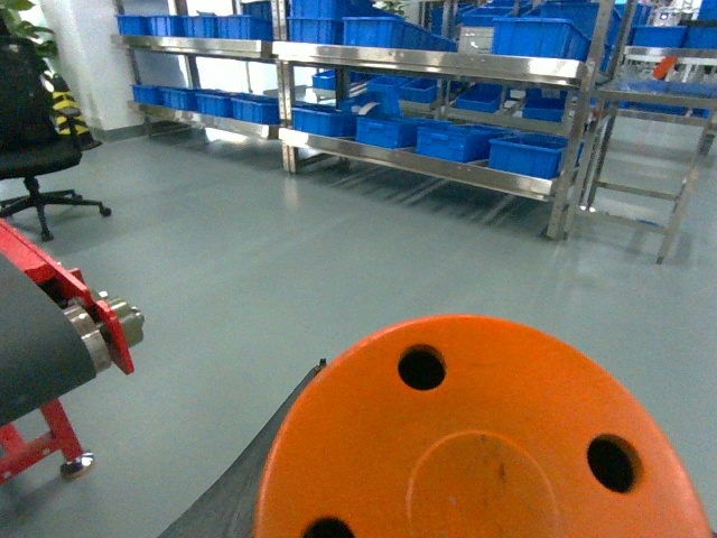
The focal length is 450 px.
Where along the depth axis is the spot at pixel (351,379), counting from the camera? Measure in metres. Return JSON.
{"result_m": 0.085}

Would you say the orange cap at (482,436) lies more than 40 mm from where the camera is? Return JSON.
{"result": true}

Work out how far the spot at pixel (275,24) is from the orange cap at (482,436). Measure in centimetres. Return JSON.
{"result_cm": 338.9}

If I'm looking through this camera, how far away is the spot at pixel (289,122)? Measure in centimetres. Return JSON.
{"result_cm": 319.0}

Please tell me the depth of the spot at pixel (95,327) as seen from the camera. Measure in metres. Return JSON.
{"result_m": 0.517}

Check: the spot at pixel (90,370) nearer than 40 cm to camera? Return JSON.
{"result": false}

